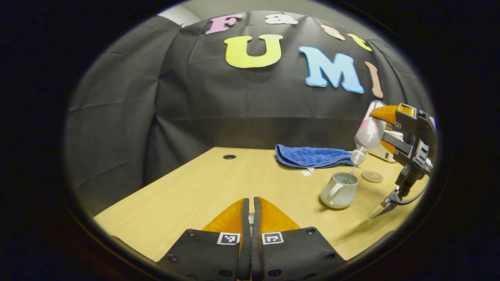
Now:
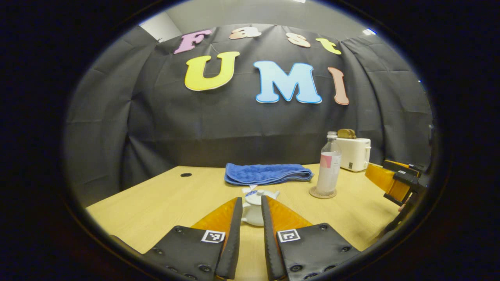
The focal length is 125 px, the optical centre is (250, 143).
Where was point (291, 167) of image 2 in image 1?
[341, 151]
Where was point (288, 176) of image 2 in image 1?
[341, 160]
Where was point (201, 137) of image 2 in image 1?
[247, 116]
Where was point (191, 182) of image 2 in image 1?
[239, 164]
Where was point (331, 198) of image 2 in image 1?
[380, 182]
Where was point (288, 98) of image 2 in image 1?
[335, 84]
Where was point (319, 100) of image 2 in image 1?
[362, 90]
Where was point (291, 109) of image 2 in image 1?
[338, 95]
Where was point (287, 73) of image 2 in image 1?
[332, 61]
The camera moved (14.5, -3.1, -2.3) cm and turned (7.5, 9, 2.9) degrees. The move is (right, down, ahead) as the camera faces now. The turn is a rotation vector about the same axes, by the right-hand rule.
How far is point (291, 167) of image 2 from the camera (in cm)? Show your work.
Same point in image 1: (341, 151)
Lens distortion: too large to triangulate
Estimated depth: about 50.4 cm
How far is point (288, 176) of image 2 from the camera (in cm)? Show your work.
Same point in image 1: (341, 160)
Lens distortion: too large to triangulate
Estimated depth: about 44.6 cm
